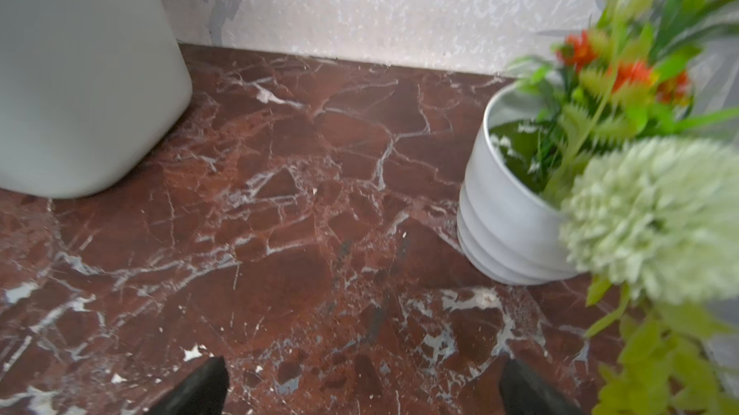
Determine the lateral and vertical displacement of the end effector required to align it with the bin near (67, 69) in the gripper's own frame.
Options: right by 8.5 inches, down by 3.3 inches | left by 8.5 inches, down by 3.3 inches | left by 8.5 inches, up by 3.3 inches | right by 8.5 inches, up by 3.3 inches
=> left by 8.5 inches, up by 3.3 inches
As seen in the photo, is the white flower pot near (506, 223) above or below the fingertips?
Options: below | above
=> above
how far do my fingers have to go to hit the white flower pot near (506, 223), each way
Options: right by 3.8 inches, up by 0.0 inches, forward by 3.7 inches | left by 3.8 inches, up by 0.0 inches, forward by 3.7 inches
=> right by 3.8 inches, up by 0.0 inches, forward by 3.7 inches
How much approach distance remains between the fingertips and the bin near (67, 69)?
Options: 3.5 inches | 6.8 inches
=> 6.8 inches
